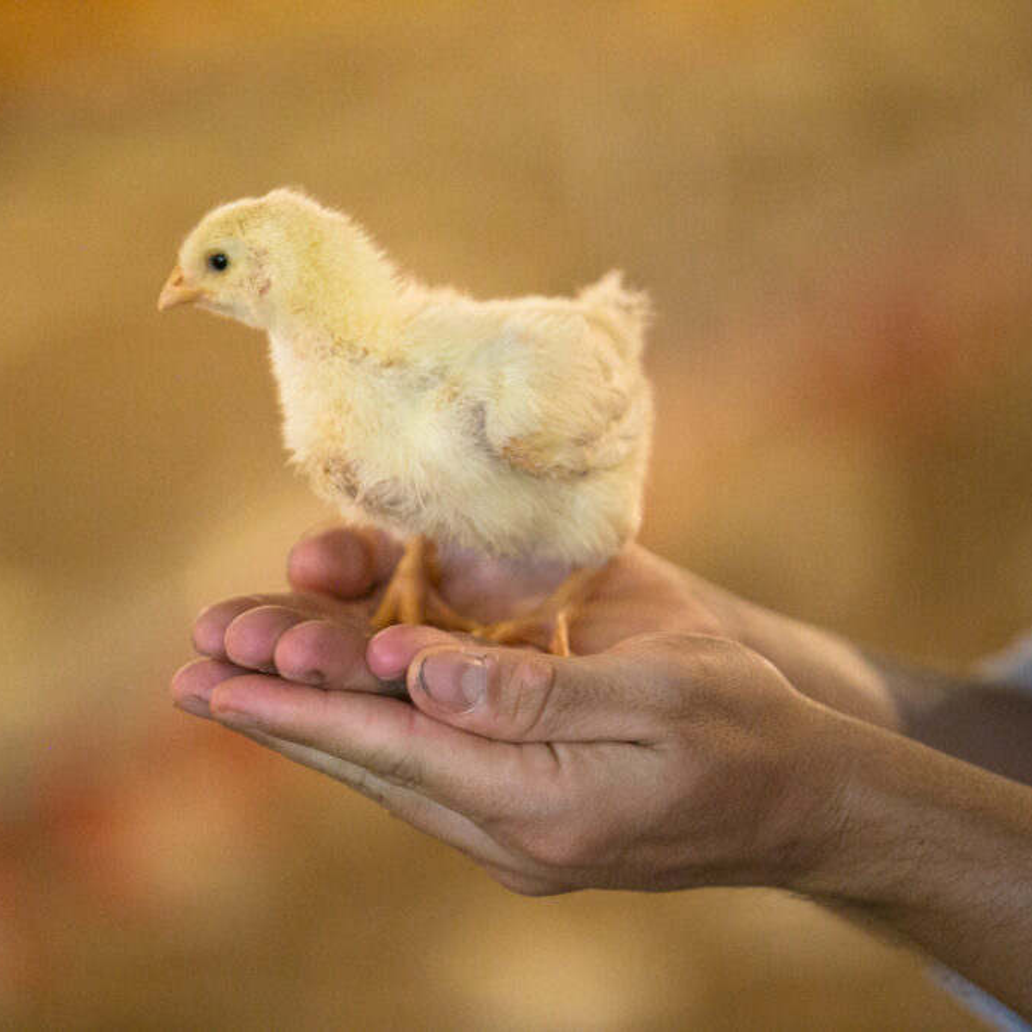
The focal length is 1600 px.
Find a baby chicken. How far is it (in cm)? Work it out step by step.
Position in the image: (438, 402)
Edge pixels: (197, 227), (629, 537)
Span in the image = √((629 - 197)² + (537 - 227)²) = 532 px
Physical span ≈ 13.5 cm
Distance = focal length · physical span / span in the image = 1600 · 13.5 / 532 = 40.6 cm
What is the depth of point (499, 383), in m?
0.40
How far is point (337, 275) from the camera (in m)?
0.41
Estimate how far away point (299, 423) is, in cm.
41.5
